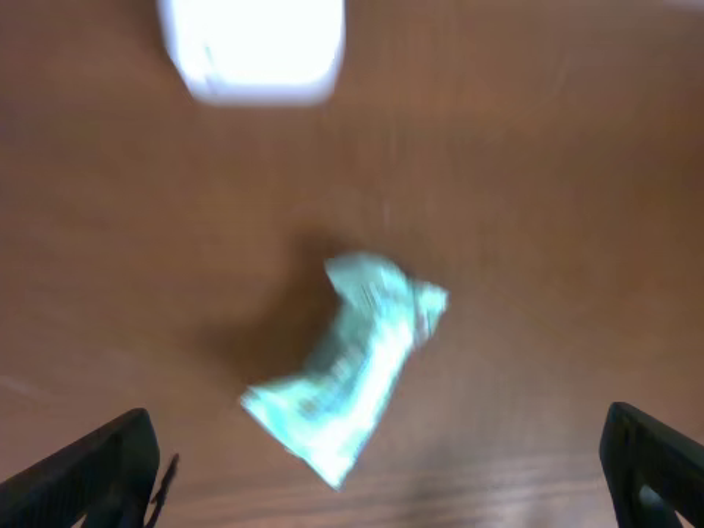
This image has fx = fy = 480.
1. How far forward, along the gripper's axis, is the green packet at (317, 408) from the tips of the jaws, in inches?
Roughly 4.1 inches ahead of the tips.
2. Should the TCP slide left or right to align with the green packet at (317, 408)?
Left, as far as I can tell.
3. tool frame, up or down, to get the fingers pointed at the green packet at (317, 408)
It's down.
